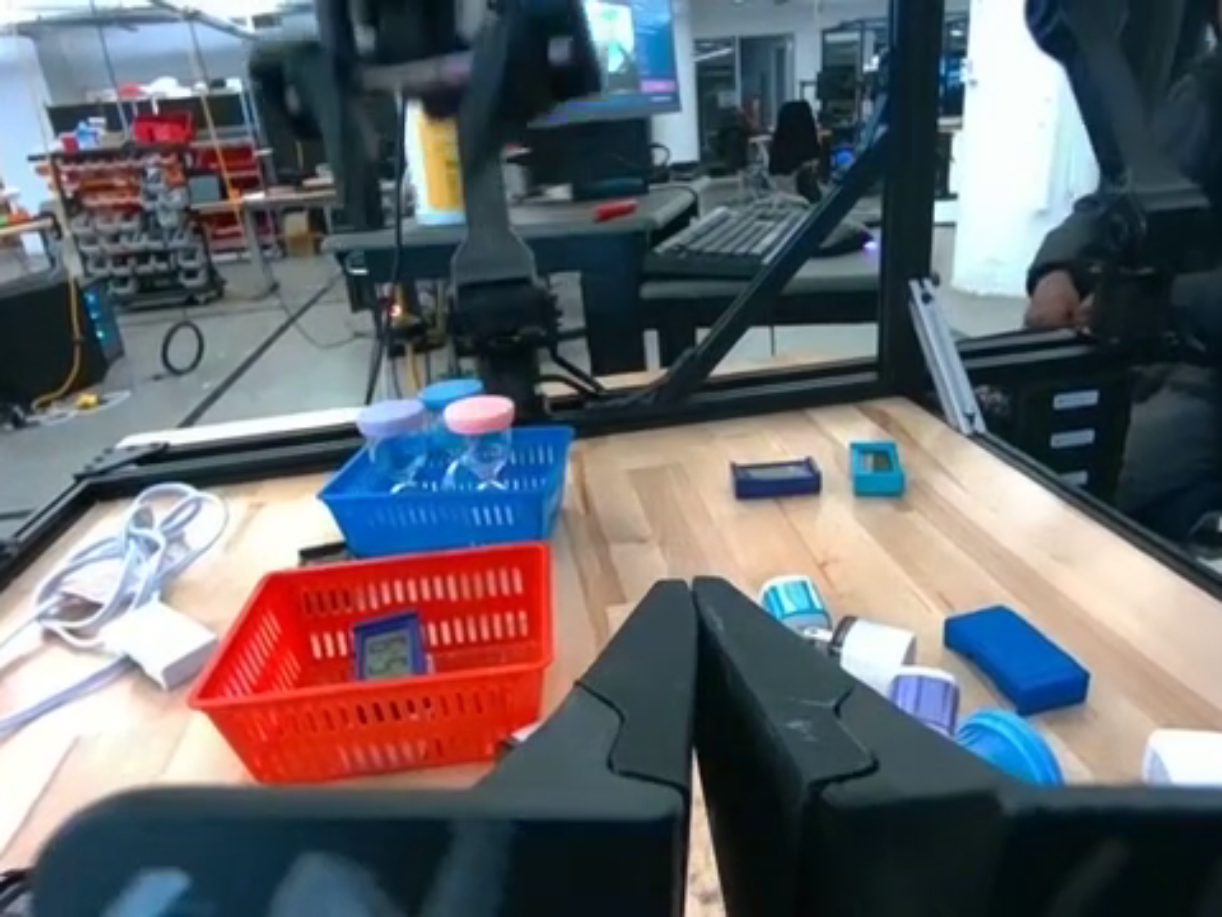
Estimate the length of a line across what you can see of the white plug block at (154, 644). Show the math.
Physical span ≈ 3.7 cm
Edges: (140, 665), (179, 612)
Apparent span = √((179 − 140)² + (665 − 612)²) = 66 px
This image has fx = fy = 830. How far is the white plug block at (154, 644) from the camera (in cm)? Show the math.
Depth = focal length × physical span / apparent span = 830 × 3.7 / 66 = 46.5 cm
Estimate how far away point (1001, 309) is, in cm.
364.3
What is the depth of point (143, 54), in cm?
427.5
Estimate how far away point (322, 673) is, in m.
0.436
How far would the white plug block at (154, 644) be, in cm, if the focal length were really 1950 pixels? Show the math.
Depth = focal length × physical span / apparent span = 1950 × 3.7 / 66 = 109.3 cm
